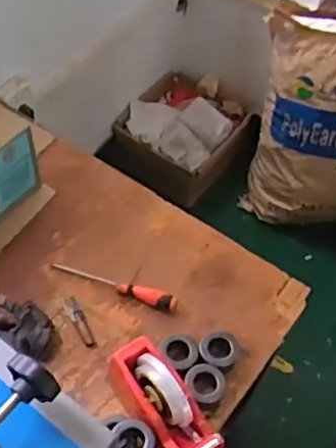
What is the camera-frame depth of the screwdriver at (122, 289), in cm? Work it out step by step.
Opposite edges: (52, 265), (176, 307)
Physical size parallel to the image plane ≈ 21.9 cm
Size in pixels = √((176 - 52)² + (307 - 265)²) = 131 px
Focal length ≈ 610 px
Distance = focal length × physical size / size in pixels = 610 × 21.9 / 131 = 102.0 cm
